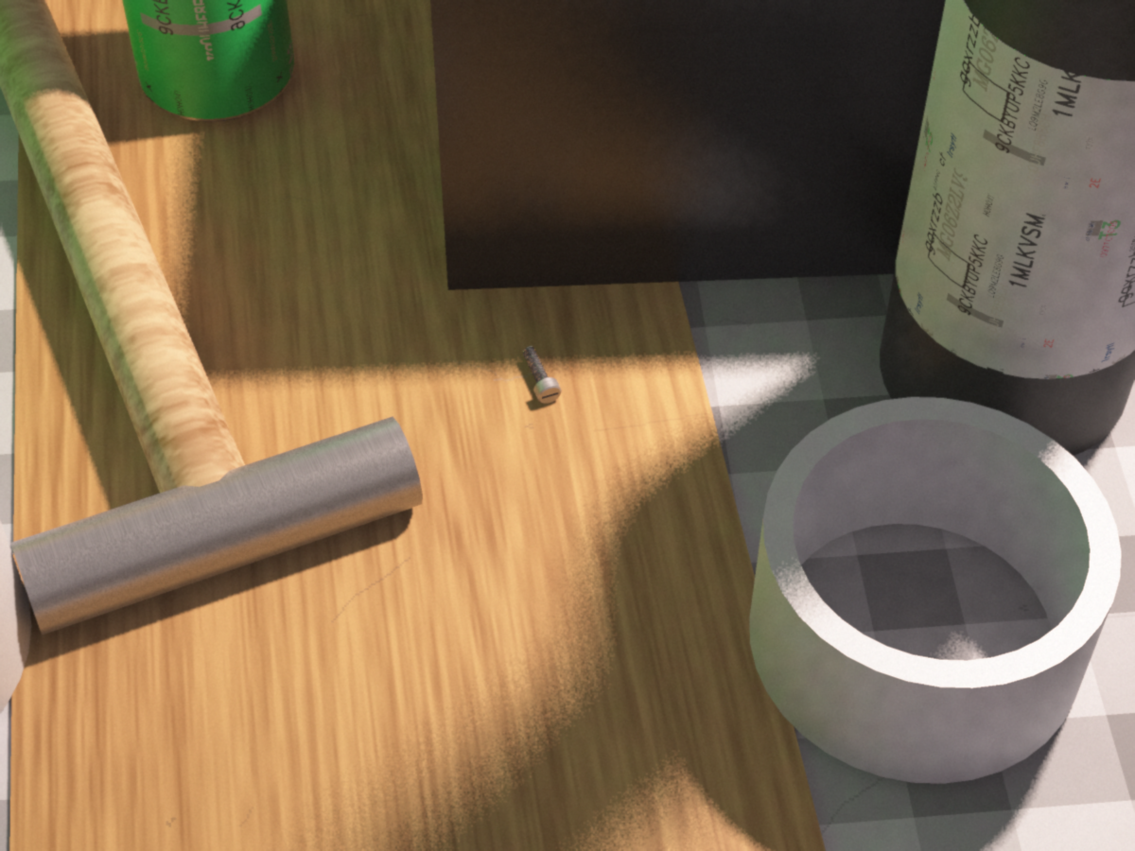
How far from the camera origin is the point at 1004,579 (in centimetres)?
57.8

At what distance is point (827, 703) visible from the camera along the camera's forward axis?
0.525m

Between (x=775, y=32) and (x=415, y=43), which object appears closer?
(x=775, y=32)

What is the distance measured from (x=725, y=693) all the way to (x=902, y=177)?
6.67 inches

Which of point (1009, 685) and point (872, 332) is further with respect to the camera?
point (872, 332)

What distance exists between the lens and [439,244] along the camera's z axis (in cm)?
65.6

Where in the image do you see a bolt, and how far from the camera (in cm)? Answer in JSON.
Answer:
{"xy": [545, 383], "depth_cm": 61.0}

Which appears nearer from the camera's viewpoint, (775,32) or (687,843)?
(687,843)

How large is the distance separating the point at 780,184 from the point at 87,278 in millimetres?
210

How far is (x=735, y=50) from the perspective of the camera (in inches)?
22.54

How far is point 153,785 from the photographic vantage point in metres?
0.535

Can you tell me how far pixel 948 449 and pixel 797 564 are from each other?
0.066 meters

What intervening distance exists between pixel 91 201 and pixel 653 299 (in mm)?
176

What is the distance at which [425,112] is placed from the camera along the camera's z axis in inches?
27.31

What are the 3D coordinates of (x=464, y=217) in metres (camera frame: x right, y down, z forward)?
(-0.031, -0.063, 0.618)

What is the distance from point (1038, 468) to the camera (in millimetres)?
545

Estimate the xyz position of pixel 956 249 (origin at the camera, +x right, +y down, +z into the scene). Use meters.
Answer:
(0.104, -0.047, 0.551)

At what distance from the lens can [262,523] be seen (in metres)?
0.561
